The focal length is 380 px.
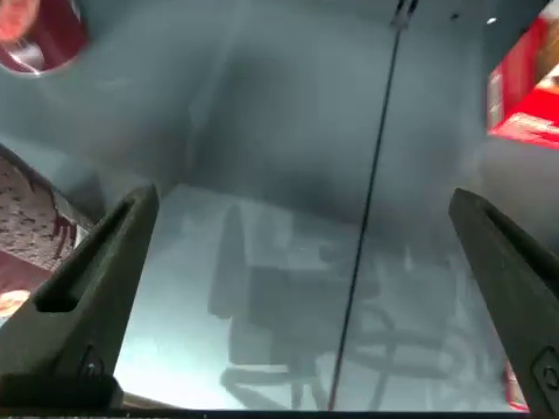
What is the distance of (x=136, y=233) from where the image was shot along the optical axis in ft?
0.333

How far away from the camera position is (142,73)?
269mm

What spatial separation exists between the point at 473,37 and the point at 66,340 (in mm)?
325

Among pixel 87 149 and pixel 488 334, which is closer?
pixel 488 334

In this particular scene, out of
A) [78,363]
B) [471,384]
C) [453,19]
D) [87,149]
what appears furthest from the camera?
[453,19]

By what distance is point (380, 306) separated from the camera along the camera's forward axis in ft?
0.698

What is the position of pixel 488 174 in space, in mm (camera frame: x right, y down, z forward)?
(138, -24, 250)

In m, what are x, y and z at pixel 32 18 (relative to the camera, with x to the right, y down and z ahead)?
(-0.151, -0.117, 0.230)

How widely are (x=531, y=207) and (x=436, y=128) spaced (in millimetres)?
79

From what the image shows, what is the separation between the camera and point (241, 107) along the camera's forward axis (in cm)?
26.2

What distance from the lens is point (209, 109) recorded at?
0.852 feet

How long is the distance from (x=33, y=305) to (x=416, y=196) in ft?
0.713

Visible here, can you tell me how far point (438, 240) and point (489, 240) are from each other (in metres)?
0.141

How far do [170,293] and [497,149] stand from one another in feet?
0.760

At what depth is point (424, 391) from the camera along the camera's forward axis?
0.196 meters

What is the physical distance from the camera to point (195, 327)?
204 mm

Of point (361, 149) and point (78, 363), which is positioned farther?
point (361, 149)

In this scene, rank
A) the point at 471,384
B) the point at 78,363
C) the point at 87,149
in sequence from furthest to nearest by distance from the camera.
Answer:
the point at 87,149 > the point at 471,384 > the point at 78,363

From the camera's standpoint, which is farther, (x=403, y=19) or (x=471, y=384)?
(x=403, y=19)

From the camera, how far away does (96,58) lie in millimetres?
271

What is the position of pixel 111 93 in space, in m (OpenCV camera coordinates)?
(-0.116, -0.080, 0.261)

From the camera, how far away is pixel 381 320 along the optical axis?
0.688 feet

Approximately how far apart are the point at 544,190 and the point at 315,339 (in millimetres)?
179
